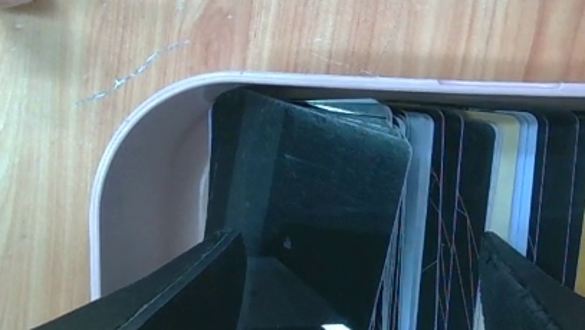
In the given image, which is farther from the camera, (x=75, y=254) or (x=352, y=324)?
(x=75, y=254)

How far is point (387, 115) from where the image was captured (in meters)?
0.140

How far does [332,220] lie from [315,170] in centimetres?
1.3

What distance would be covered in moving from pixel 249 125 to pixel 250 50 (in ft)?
0.123

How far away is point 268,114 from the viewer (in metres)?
0.153

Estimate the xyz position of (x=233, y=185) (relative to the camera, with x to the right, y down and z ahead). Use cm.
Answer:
(-1.4, 0.5, 16.3)

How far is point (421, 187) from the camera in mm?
144

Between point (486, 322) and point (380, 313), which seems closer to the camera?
point (486, 322)

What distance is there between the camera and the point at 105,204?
6.14 inches

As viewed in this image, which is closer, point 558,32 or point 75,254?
point 558,32

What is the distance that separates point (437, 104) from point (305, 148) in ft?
0.113

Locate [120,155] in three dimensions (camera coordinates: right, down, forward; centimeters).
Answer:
(-4.0, -0.2, 15.4)

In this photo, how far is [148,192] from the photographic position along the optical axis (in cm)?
17.1

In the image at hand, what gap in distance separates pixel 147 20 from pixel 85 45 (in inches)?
0.86

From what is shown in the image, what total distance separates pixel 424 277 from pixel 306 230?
0.101 ft

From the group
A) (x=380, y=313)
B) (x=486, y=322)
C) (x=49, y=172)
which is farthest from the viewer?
(x=49, y=172)

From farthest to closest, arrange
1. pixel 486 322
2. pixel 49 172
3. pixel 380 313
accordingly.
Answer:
pixel 49 172 → pixel 380 313 → pixel 486 322

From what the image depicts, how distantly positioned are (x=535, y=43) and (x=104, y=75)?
129 millimetres

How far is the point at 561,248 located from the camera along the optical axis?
14.2 centimetres

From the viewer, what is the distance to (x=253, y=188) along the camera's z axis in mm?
159

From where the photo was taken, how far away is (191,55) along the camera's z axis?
191 millimetres

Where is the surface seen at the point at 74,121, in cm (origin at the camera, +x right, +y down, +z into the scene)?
(-6.7, -1.4, 20.4)

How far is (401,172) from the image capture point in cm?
13.9
